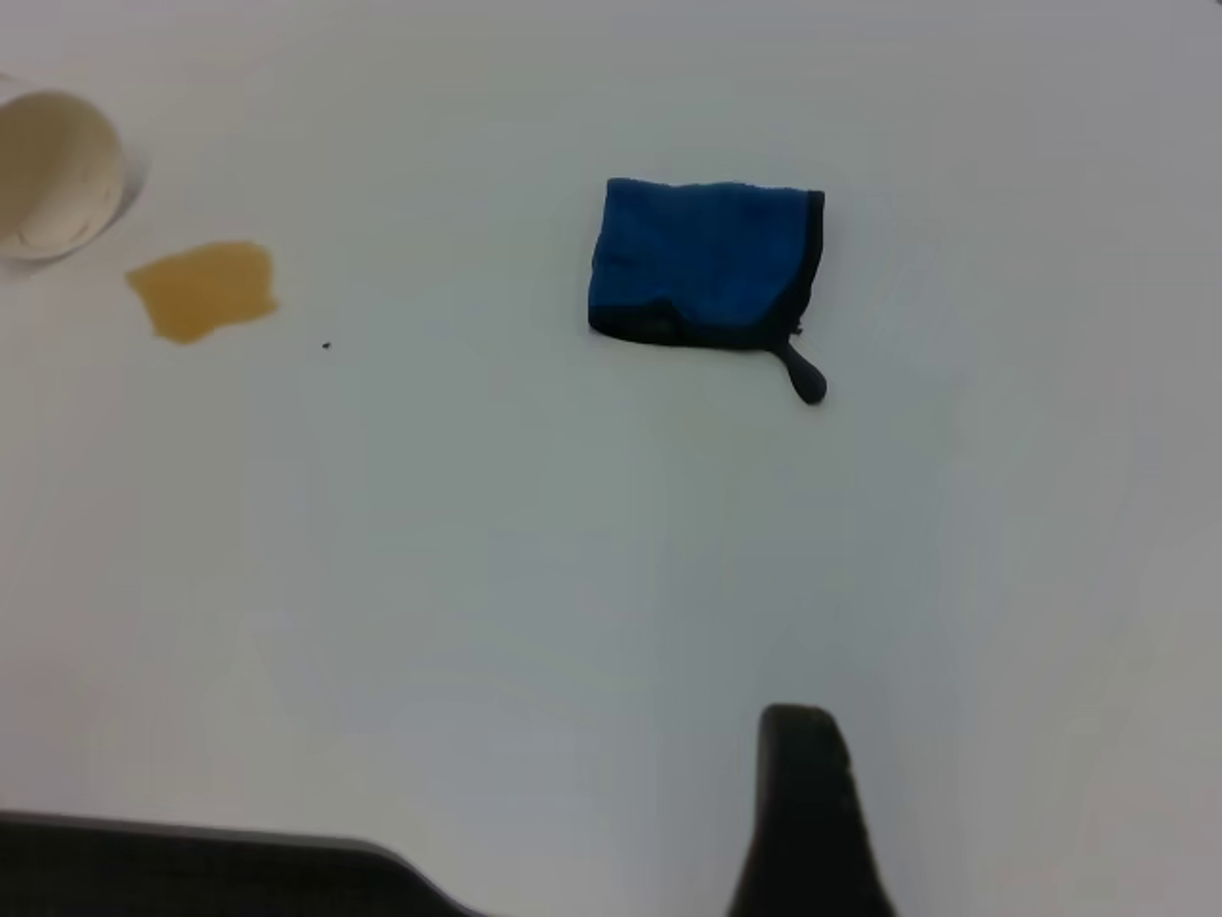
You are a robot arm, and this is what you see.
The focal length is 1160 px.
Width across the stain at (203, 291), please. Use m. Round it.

0.07 m

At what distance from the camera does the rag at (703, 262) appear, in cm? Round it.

61 cm

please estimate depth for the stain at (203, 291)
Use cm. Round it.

61 cm

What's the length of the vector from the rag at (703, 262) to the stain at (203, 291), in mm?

263 mm

